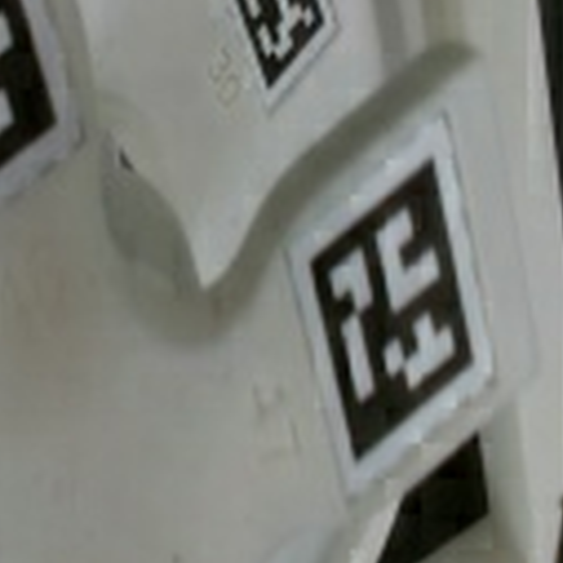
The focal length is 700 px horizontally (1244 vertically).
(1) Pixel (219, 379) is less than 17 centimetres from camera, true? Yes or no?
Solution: yes
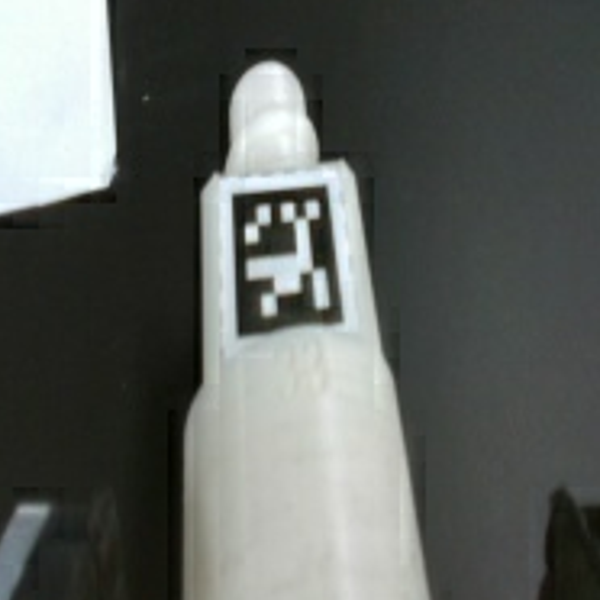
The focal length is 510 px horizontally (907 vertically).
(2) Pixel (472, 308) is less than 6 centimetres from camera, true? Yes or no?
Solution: no
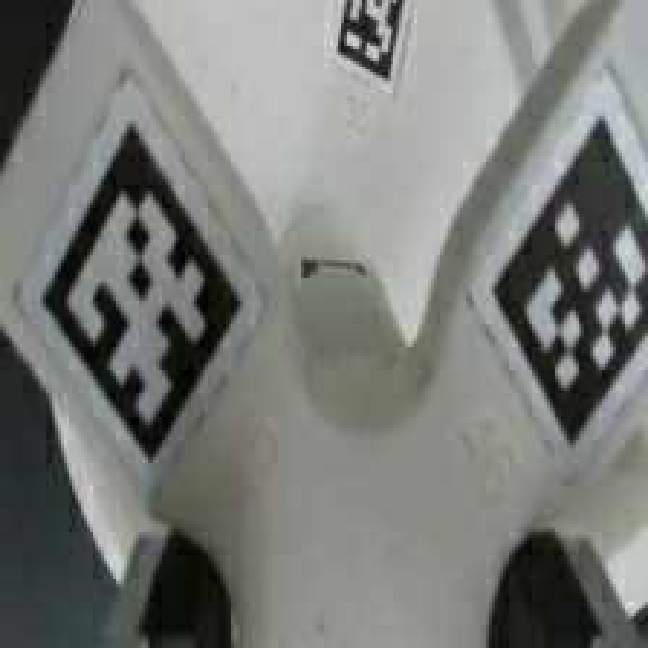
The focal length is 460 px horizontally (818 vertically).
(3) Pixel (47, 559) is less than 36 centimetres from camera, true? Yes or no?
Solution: yes
